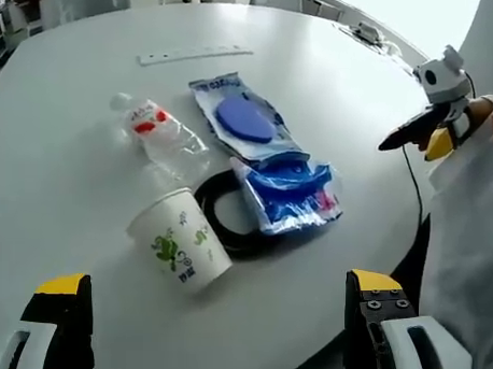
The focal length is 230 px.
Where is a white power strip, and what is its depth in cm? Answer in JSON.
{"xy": [149, 59], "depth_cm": 44.7}
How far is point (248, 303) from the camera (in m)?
0.21
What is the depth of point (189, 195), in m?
0.21
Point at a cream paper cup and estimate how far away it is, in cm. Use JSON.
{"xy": [172, 231], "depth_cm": 18.0}
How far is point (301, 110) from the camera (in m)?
0.41
